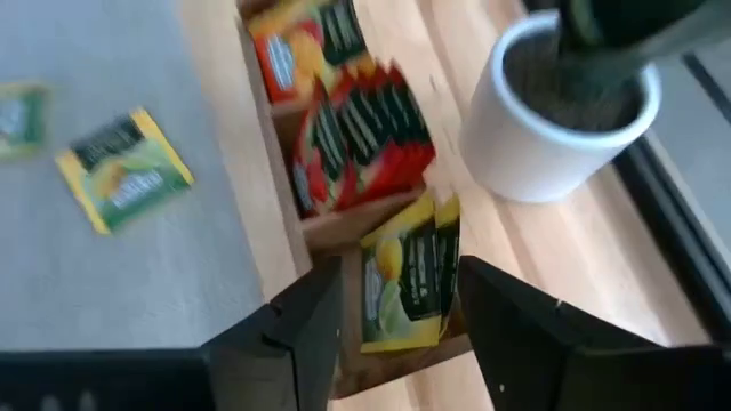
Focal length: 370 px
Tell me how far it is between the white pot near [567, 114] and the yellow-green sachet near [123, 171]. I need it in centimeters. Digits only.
28.0
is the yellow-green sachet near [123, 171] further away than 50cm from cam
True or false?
False.
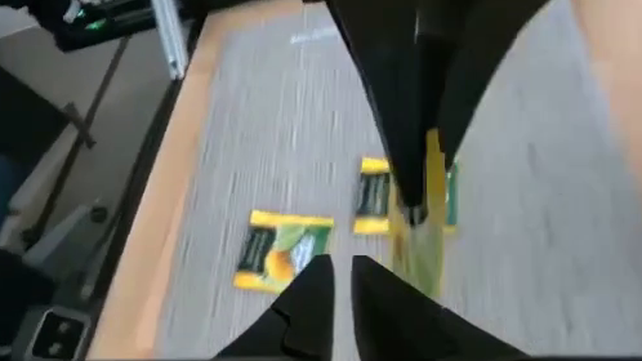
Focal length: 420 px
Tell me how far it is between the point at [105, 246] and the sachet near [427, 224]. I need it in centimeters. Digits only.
37.6
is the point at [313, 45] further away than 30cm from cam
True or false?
True.
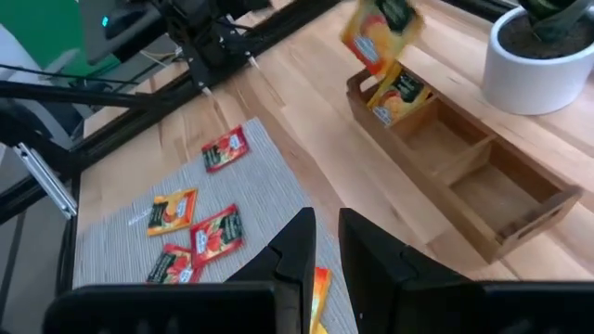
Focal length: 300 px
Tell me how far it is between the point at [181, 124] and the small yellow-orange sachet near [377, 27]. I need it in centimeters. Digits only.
41.4
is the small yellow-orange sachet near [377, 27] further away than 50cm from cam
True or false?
False.
